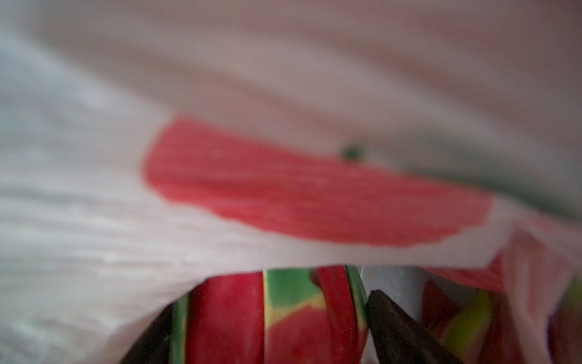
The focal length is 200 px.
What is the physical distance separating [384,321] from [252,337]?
0.048 metres

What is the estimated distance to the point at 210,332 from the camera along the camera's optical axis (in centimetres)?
7.0

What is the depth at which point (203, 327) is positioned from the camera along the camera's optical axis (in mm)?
71

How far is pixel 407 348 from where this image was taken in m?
0.064

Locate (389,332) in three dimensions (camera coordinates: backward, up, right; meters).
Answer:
(-0.070, -0.048, 0.037)

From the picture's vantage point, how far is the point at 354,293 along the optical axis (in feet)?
0.280

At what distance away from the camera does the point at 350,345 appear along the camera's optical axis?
0.252 feet

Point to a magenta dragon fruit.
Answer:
(226, 325)

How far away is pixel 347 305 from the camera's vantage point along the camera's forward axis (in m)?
0.081

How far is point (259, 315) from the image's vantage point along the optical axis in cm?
7.1

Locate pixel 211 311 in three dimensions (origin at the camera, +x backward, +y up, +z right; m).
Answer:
(-0.073, -0.043, -0.026)

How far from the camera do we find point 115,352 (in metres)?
0.080
